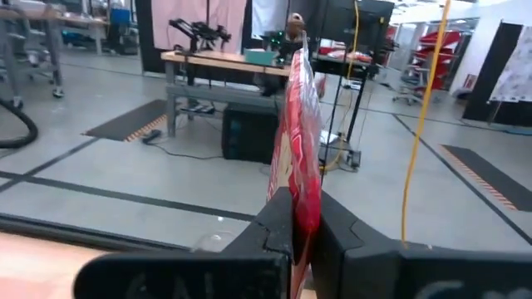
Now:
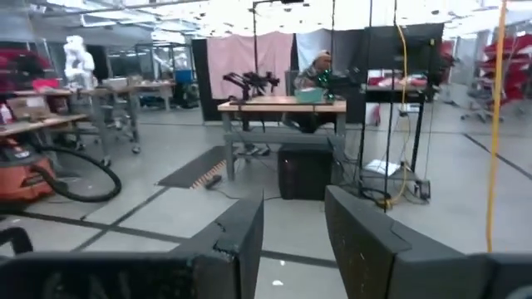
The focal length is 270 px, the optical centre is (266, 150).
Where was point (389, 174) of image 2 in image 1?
[328, 143]
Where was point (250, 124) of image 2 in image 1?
[195, 80]
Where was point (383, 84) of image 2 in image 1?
[333, 55]
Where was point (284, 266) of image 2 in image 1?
[222, 221]
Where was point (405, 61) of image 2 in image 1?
[355, 36]
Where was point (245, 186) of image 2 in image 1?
[186, 143]
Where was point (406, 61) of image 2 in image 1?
[357, 35]
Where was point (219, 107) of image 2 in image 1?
[163, 55]
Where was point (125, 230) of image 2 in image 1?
[43, 181]
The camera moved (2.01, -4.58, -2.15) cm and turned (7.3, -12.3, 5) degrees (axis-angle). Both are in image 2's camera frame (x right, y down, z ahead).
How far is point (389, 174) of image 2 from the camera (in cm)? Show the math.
Same point in image 1: (328, 143)
Lens distortion: small
Without the rotation = (328, 143) rotated by (-7.3, 12.3, -5) degrees = (394, 170)
Parallax in x = 394 - 389 = 5 px, too small to triangulate
Estimated depth: about 263.0 cm
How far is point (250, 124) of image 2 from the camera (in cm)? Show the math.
Same point in image 1: (195, 80)
Lens distortion: small
Without the rotation = (195, 80) rotated by (-7.3, 12.3, -5) degrees = (251, 121)
Parallax in y = 121 - 124 = -3 px, too small to triangulate
Estimated depth: about 308.0 cm
